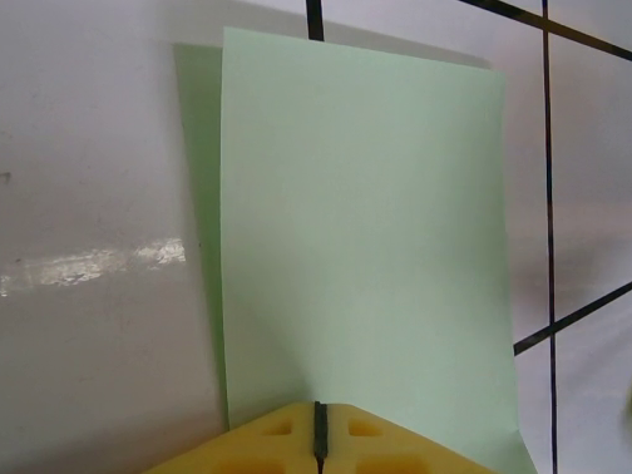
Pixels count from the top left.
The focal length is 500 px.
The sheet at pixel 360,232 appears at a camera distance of 10.5 centimeters.
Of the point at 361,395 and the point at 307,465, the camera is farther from the point at 361,395.
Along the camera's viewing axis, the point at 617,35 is 20.3 centimeters out.
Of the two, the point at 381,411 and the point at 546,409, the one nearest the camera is the point at 381,411.
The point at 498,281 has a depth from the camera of 14.4 centimeters.
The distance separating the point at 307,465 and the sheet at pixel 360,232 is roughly 5.0 centimeters.
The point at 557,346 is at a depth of 17.2 centimeters.
